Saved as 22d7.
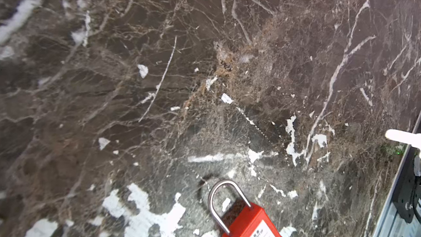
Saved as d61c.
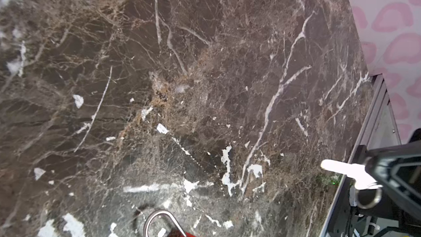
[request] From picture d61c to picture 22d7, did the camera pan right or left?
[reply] left
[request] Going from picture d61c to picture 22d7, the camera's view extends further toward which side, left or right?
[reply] left
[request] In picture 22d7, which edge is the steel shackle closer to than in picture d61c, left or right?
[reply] right
